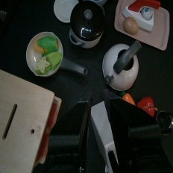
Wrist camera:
(1) So how far away from us is the pink board at pixel [160, 27] in this picture? Answer in a sentence.
Solution: Its depth is about 46.0 cm.
(2) the white kettle at pixel [121, 65], width
Tell me briefly.
Solution: Close to 11.2 cm.
(3) How far from the camera would you say the green-filled bowl at pixel [44, 53] is? Tell me briefly.
Solution: Roughly 37.2 cm.
